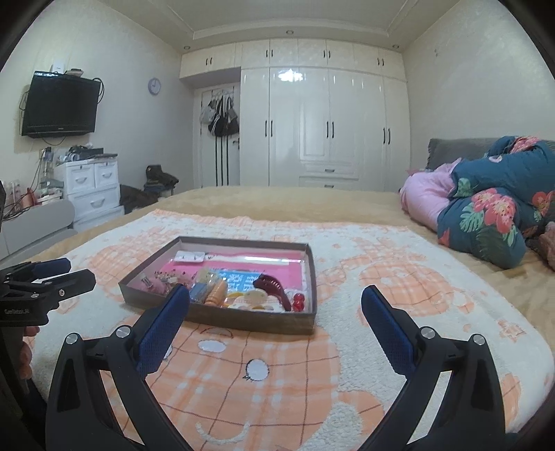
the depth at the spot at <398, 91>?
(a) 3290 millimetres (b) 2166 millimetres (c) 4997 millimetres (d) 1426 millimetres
(b)
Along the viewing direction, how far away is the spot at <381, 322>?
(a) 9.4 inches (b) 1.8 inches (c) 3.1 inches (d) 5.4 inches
(c)
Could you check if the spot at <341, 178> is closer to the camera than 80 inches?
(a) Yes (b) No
(b)
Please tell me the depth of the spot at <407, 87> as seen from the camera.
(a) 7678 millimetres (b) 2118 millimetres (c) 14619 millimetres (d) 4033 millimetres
(b)
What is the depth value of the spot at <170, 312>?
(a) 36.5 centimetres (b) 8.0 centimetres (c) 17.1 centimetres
(b)
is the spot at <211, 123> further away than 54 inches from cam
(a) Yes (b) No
(a)
